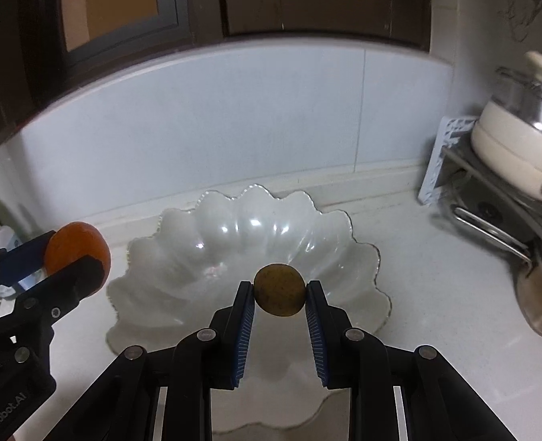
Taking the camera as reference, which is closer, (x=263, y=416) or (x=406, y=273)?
(x=263, y=416)

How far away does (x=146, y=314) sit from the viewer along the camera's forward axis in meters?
0.233

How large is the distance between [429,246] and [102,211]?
1.658ft

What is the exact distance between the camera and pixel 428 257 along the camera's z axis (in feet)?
0.966

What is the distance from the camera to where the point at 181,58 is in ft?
0.748

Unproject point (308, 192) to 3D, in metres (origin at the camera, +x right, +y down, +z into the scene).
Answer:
(0.055, -0.042, 0.364)

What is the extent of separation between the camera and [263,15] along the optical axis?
24.7cm

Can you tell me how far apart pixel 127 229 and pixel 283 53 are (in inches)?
13.11

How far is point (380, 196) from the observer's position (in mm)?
398

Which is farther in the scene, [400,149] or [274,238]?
[400,149]

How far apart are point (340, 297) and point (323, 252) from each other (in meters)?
0.058

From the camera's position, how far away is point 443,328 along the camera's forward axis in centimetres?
21.6

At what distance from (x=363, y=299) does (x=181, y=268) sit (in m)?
0.216

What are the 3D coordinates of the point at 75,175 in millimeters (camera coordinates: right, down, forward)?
(-288, -66, 274)

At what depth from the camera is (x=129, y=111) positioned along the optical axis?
9.64 inches

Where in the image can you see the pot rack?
(535, 218)

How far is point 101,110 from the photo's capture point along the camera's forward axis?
0.232m

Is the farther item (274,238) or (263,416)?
(274,238)
